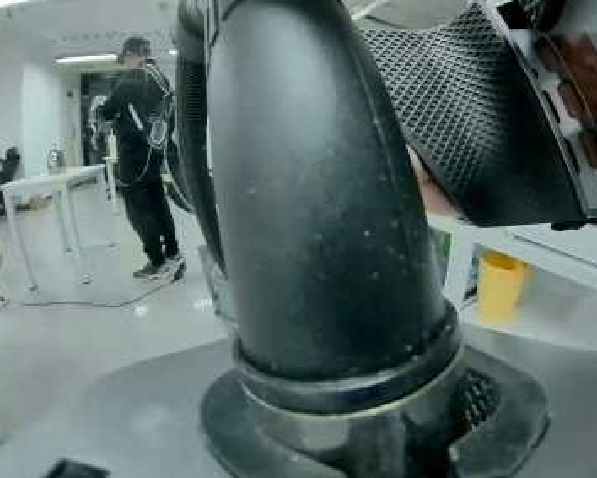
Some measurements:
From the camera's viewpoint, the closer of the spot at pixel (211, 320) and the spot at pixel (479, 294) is the spot at pixel (479, 294).
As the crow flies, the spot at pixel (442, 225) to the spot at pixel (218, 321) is 1.28 m.
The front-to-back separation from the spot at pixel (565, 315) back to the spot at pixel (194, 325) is 0.64 m.
